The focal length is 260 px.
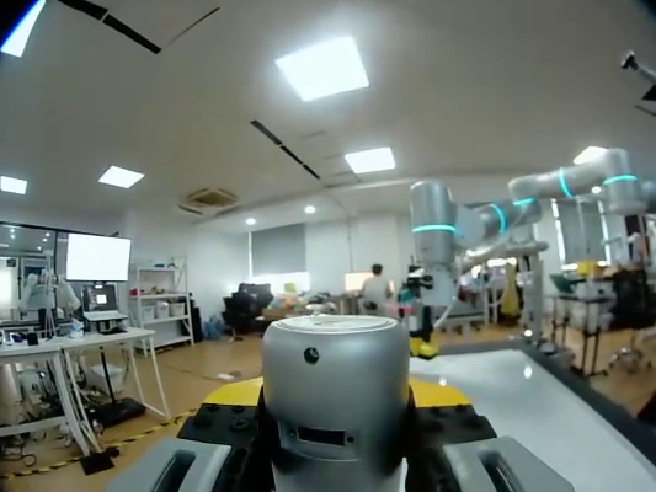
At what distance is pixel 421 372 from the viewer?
1.897 ft

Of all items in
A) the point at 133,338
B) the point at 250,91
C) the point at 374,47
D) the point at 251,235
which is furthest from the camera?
the point at 251,235

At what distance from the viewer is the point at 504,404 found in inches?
12.80

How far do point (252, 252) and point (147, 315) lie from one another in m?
2.77

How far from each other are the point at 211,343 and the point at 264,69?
4.47 m

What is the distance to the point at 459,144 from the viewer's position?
288.3cm

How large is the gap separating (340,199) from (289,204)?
2.993 feet

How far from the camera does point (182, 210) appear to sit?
4.46 metres

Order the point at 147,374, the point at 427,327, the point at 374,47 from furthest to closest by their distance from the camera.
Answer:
1. the point at 147,374
2. the point at 374,47
3. the point at 427,327

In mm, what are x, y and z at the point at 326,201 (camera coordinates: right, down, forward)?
(-26, -806, 4636)

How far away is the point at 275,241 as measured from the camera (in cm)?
562.9

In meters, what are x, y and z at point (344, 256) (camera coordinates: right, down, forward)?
(0.321, 0.210, 5.249)

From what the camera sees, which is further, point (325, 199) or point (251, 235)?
point (251, 235)

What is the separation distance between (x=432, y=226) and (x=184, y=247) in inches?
209.95

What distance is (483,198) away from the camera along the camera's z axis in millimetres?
4540

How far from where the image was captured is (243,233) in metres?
6.18

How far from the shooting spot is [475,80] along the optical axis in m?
1.72

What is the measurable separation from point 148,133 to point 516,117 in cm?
396.4

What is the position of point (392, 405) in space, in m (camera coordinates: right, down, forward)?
(0.019, 0.049, 0.068)

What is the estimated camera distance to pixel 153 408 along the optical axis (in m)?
1.48

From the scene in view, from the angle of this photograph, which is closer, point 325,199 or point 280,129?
point 280,129

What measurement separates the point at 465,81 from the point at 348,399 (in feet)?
8.51
